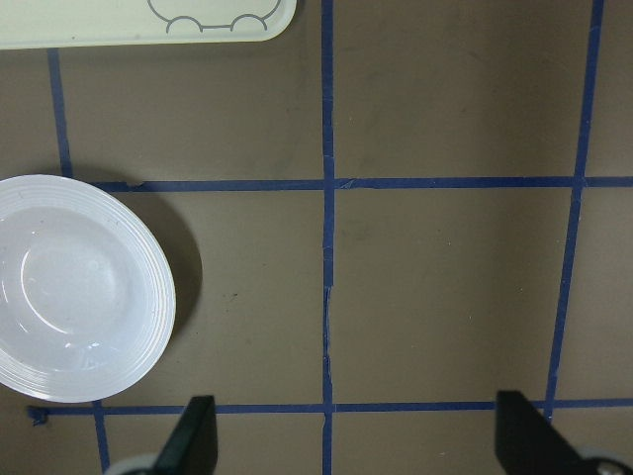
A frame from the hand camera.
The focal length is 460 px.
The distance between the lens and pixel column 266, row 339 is 473 mm.
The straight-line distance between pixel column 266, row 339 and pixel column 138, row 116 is 248 mm.
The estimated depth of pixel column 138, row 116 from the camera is 419 mm.
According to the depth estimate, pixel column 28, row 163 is 429 mm from the camera.
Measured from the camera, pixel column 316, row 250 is 451 mm away.
